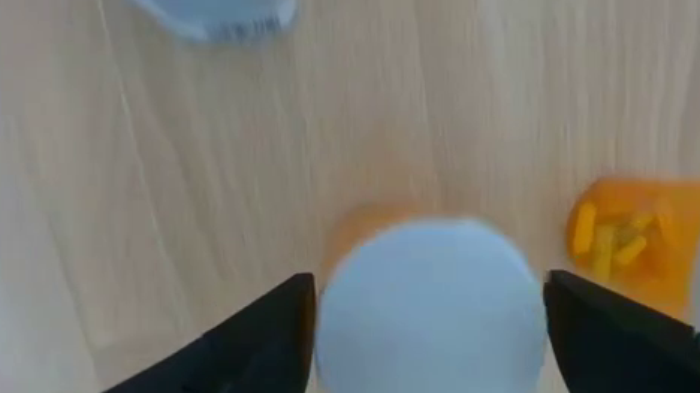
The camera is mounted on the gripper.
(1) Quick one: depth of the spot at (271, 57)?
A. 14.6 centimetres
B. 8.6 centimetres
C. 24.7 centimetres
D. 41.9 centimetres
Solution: A
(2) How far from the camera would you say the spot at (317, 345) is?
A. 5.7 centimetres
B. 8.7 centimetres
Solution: B
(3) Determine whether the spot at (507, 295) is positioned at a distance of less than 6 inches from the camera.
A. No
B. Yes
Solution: B
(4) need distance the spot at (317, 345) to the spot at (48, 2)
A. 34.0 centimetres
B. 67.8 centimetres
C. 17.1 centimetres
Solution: C
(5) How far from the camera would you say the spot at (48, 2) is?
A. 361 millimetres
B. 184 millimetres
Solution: B
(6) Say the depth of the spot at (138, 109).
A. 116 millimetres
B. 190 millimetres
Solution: B
